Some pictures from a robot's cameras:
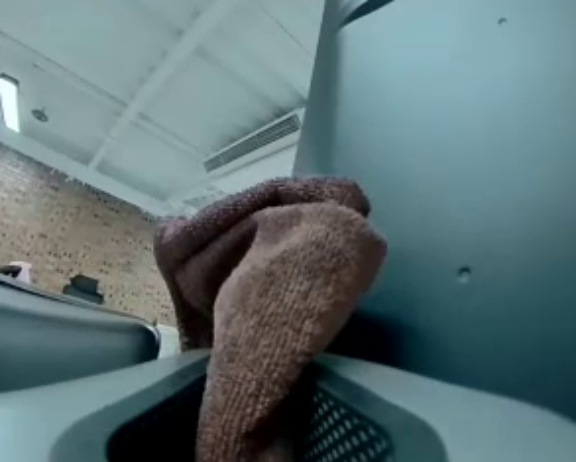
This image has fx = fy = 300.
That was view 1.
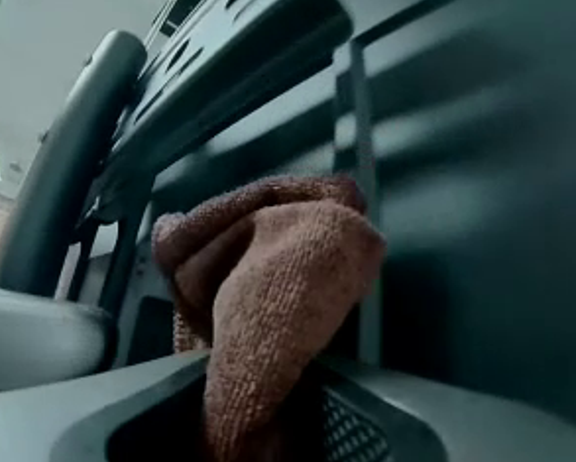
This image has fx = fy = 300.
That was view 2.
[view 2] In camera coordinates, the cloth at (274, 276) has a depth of 0.08 m.
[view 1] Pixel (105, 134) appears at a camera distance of 3.06 m.
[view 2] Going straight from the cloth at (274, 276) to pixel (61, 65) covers 2.79 m.
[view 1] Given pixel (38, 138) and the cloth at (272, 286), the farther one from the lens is pixel (38, 138).
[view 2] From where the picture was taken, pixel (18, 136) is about 2.62 m away.
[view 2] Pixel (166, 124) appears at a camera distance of 0.14 m.
